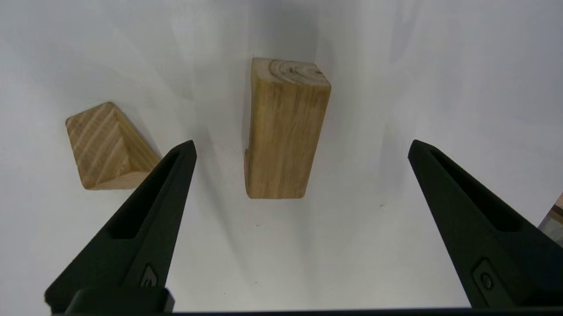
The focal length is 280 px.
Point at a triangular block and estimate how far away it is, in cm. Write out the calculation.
Location: (107, 147)
Endpoints: (95, 106), (128, 188)
Apparent size = √((128 − 95)² + (188 − 106)²) = 88 px
Physical size ≈ 4.4 cm
Depth = focal length × physical size / apparent size = 280 × 4.4 / 88 = 14.0 cm
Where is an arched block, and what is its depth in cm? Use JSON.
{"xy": [286, 131], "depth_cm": 11.9}
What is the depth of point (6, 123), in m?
0.129
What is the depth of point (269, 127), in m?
0.117
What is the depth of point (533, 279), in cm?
6.2
